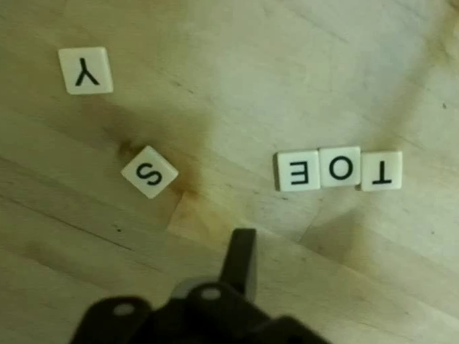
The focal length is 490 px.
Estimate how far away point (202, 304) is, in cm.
11.1
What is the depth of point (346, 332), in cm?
26.7
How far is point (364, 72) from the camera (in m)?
0.21
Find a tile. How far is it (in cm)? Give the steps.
Pixel: (149, 172)
Endpoints: (134, 158), (165, 187)
Size in pixels = sqrt((165 - 134)^2 + (187 - 158)^2) = 42 px
Actual size ≈ 1.9 cm
Distance from the camera = focal length * actual size / size in pixels = 490 * 1.9 / 42 = 22.2 cm
